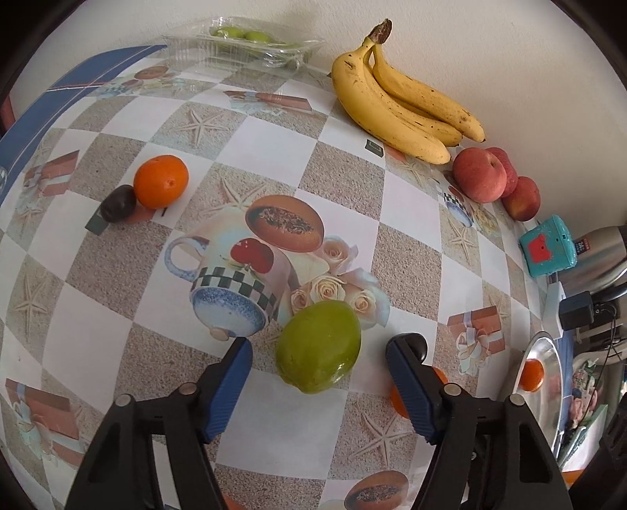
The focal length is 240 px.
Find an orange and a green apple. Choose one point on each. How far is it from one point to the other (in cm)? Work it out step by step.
Orange: pixel (162, 179), depth ≈ 10.8 cm
Green apple: pixel (318, 344), depth ≈ 10.3 cm
Difference across the image ≈ 12.3 cm
Depth difference = 10.8 - 10.3 = 0.5 cm
Distance = √(difference across the image² + depth difference²) = √(12.3² + 0.5²) = 12.3 cm
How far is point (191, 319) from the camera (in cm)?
11.8
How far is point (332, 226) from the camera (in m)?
0.165
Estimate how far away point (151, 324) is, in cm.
10.9
